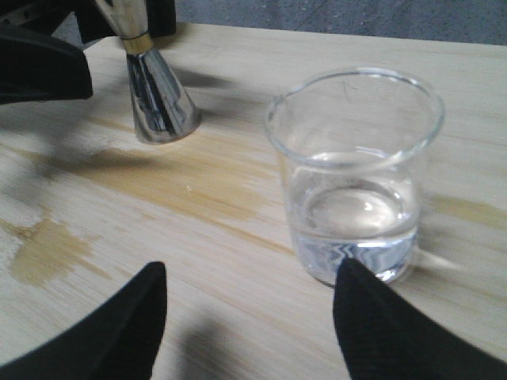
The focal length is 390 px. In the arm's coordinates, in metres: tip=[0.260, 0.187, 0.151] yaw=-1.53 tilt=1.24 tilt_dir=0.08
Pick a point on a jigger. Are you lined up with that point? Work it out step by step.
Jigger: pixel (166, 115)
Where the gripper would land if lowered straight down: (267, 319)
Error right in the picture ≈ -0.047 m
Error up in the picture ≈ 0.118 m
Picture right, in the arm's axes = (cos(yaw), sin(yaw)) = (cos(-1.53), sin(-1.53)) = (0.041, -0.999)
Picture up, in the arm's axes = (-sin(yaw), cos(yaw)) = (0.999, 0.041)
Move = error right · picture right + error up · picture up = -0.047 · (0.041, -0.999) + 0.118 · (0.999, 0.041) = (0.116, 0.052) m
Goal = tip + move = (0.260, 0.187) + (0.116, 0.052) = (0.376, 0.239) m
Distance to move = √(0.116² + 0.052²) = 0.127 m
Lined up (within 0.02 m)? 0.127 ≥ 0.02, so no
